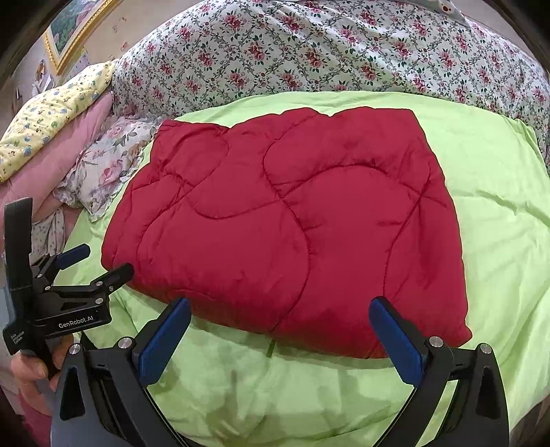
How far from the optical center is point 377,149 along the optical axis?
0.193 metres

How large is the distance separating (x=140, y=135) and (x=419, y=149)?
0.745 m

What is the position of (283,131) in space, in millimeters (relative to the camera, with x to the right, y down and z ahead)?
(6, -135, 253)

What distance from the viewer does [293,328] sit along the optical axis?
0.510 ft

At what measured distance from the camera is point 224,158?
256mm

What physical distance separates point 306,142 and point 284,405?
286mm

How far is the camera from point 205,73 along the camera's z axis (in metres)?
0.447

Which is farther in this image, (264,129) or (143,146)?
(143,146)

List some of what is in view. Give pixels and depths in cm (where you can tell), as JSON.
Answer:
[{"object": "red garment", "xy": [285, 227], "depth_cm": 17.9}, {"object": "green sheet", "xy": [498, 213]}]

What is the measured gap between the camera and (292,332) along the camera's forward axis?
0.518 ft

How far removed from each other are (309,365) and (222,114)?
588 millimetres

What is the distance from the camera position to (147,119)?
0.575 meters

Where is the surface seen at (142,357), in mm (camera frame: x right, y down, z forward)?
(-51, 45, 56)

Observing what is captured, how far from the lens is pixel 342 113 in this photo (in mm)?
235

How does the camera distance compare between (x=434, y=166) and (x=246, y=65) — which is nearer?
(x=434, y=166)

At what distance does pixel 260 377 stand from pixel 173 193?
9.72 inches

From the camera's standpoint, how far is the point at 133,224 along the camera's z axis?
24.1 cm

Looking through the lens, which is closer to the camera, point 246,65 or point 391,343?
point 391,343
